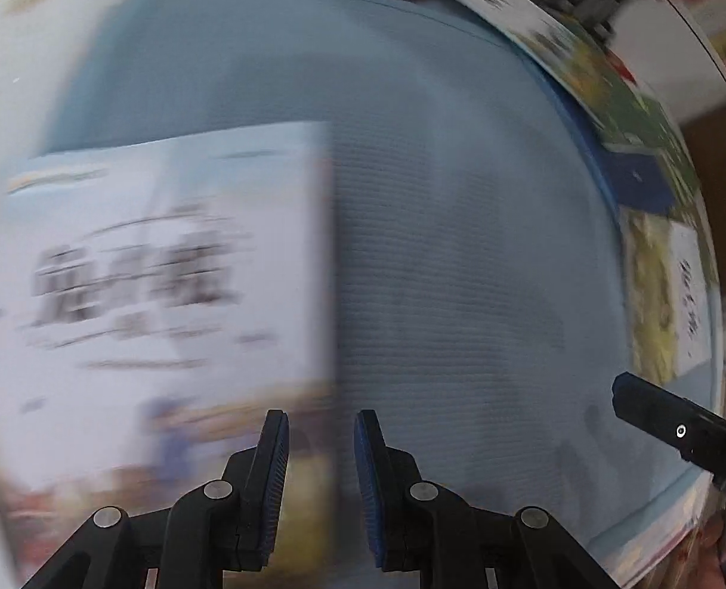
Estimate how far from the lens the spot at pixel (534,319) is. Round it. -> 7 inches
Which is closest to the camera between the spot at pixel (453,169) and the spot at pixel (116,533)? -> The spot at pixel (116,533)
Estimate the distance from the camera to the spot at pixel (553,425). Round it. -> 7 inches
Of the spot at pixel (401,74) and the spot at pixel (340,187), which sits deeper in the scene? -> The spot at pixel (401,74)
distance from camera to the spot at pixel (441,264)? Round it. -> 7 inches
